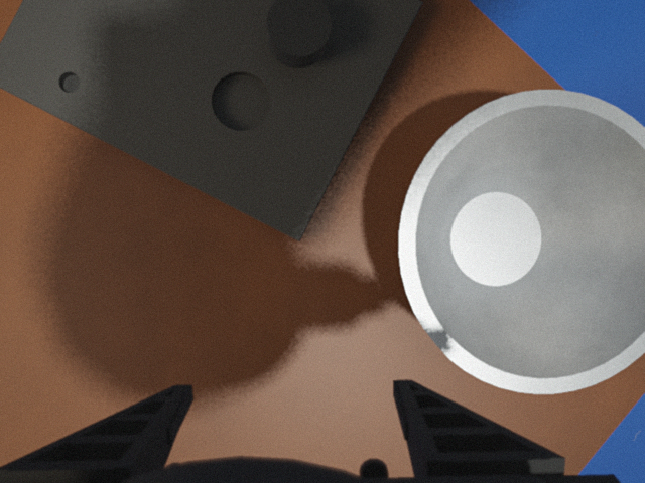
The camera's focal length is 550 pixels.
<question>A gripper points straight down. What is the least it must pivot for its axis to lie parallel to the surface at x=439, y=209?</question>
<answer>31 deg</answer>
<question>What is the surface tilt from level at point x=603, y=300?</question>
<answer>59 deg</answer>
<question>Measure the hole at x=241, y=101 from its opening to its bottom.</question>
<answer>0.4 centimetres</answer>
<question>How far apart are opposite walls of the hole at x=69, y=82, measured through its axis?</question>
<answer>0.7 centimetres</answer>
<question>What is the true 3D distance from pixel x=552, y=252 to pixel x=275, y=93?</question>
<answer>11.9 centimetres</answer>
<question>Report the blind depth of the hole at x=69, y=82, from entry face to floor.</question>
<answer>0.4 centimetres</answer>
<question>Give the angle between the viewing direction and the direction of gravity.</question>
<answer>5 deg</answer>
